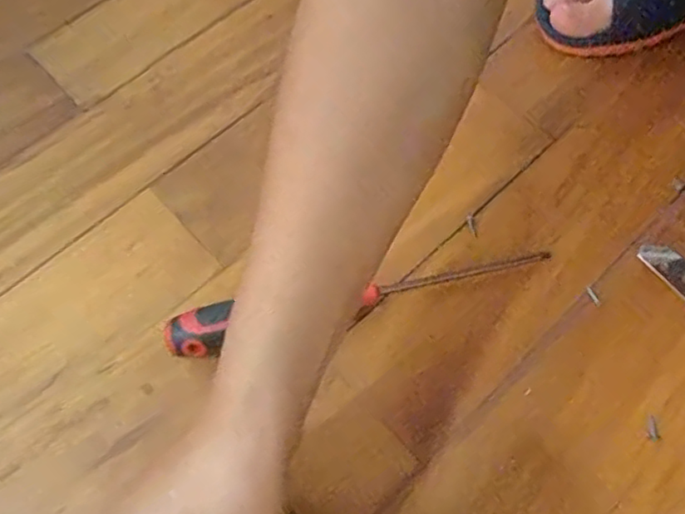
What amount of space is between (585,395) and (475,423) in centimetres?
6.8

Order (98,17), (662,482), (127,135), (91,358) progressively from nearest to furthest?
(662,482) < (91,358) < (127,135) < (98,17)

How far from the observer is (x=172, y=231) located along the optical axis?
438 mm

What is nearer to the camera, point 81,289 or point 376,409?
point 376,409

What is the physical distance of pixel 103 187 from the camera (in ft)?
1.507

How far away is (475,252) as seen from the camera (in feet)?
1.311

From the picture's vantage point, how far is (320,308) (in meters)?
0.241

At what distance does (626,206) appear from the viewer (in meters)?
0.405

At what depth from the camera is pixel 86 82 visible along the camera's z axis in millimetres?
501

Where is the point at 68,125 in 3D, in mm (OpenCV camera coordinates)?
(-202, -99, 488)

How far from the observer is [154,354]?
40.1 cm

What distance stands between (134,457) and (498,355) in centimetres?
22.3

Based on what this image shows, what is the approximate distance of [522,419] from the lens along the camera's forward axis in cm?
35.6

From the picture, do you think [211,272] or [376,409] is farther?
[211,272]

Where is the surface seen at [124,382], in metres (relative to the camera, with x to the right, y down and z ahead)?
(-0.131, 0.077, 0.396)

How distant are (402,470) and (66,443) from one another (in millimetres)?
199

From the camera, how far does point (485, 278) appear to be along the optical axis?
39.1 cm

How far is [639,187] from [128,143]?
0.371 meters

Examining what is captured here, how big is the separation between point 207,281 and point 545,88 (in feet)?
0.910

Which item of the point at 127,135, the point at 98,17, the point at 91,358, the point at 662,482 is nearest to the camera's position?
the point at 662,482

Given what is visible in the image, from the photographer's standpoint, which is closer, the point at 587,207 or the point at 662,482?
the point at 662,482

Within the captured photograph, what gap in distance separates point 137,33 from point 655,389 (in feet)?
1.540

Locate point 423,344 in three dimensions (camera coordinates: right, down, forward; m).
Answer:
(0.052, 0.055, 0.380)
